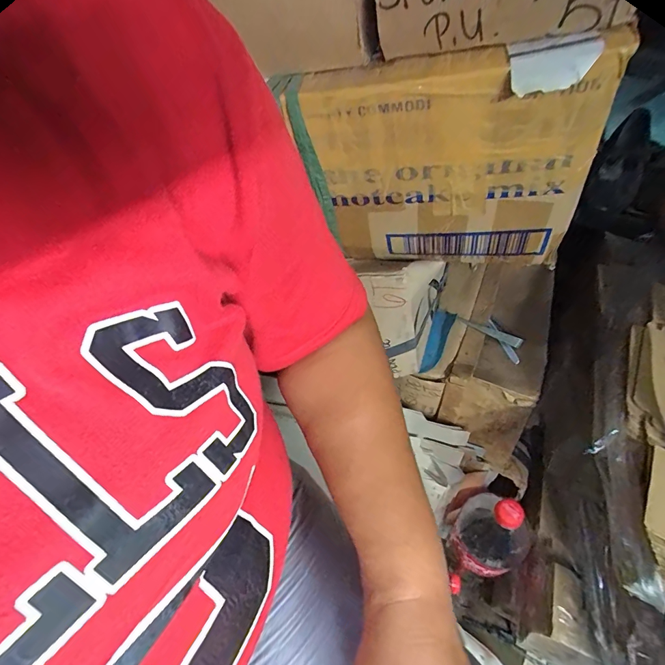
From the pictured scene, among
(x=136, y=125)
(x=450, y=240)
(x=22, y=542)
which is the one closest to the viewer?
(x=22, y=542)

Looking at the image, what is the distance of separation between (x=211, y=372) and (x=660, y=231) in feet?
2.40

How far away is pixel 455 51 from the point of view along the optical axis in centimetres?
28.1

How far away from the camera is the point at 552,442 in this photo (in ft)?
1.89

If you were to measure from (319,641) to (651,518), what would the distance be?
26.9cm

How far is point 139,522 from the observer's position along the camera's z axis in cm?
13.1

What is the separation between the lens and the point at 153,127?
13.8 centimetres

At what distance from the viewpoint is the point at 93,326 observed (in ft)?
0.45

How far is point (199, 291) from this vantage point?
160 millimetres

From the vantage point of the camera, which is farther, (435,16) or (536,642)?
(536,642)

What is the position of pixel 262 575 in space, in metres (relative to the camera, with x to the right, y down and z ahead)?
(-0.038, 0.132, 0.209)

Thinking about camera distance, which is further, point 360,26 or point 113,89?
point 360,26

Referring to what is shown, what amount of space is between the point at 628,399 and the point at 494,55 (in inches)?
12.61

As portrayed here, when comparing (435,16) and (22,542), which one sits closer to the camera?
(22,542)

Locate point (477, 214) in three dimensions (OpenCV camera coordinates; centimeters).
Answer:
(13.8, -11.3, 36.5)

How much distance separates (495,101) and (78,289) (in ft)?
0.96

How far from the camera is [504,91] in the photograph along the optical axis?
26.9 cm

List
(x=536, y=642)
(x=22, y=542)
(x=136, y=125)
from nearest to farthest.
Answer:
(x=22, y=542), (x=136, y=125), (x=536, y=642)

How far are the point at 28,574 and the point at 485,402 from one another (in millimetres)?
482

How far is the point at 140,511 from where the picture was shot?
0.13 meters

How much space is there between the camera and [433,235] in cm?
40.3

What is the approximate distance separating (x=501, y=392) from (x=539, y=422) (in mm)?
176

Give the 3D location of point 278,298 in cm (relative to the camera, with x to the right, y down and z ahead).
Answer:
(-3.1, -2.0, 22.2)
